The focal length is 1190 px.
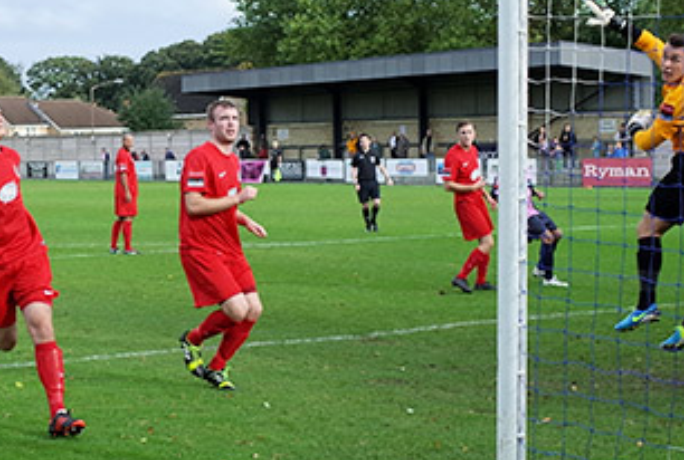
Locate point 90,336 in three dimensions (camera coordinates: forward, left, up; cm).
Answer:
(1105, 236, -100)

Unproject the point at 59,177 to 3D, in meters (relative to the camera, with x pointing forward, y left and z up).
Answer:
(62.21, 14.98, 2.79)

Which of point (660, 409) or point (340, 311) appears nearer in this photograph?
point (660, 409)

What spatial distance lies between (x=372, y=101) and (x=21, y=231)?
56446 millimetres

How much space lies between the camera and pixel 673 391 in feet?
26.9

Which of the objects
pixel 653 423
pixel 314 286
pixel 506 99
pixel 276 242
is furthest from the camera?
pixel 276 242

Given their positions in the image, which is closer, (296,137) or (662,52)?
(662,52)

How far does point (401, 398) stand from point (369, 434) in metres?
1.07

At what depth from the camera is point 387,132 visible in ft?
206

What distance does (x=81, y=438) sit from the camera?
280 inches

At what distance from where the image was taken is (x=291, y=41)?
6944 cm

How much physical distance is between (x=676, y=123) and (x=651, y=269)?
1.41m

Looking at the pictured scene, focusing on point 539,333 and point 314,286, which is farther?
point 314,286

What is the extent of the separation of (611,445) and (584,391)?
5.18 ft

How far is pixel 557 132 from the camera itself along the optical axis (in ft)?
29.2

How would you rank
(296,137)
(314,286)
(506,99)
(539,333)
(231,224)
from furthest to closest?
(296,137), (314,286), (539,333), (231,224), (506,99)

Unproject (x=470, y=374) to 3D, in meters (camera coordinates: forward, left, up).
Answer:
(9.23, -0.98, -1.11)

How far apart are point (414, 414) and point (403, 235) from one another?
14603 mm

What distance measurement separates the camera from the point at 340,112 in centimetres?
6503

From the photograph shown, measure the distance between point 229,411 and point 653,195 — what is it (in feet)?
12.6

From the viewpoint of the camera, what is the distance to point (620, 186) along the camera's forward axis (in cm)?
1214

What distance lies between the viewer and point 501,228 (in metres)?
5.49

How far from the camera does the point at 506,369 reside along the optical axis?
5489mm
